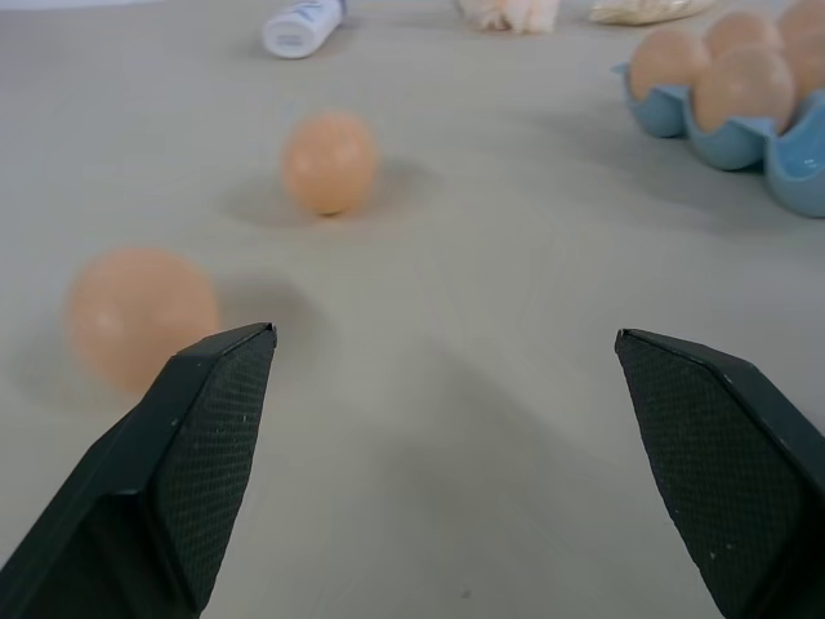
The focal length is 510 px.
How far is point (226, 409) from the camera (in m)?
0.075
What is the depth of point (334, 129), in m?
0.209
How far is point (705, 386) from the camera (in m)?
0.074
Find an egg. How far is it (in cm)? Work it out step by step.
Location: (749, 83)
Edges: (695, 88), (794, 88)
Apparent span = 794 - 695 = 99 px
Actual span ~ 4.3 cm
Depth = focal length * actual span / apparent span = 510 * 4.3 / 99 = 22.2 cm
